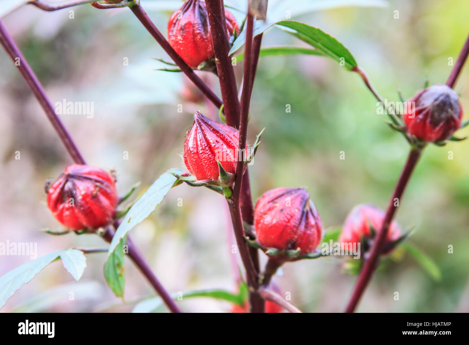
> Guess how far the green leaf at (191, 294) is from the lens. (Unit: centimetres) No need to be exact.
33 centimetres
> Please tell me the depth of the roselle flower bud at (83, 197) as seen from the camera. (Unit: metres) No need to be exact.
0.29 metres
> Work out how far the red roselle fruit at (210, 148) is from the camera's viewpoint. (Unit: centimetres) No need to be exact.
24 centimetres
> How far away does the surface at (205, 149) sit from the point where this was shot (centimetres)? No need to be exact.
24 centimetres
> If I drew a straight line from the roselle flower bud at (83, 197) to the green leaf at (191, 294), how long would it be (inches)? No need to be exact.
3 inches
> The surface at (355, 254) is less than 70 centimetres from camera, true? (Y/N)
Y
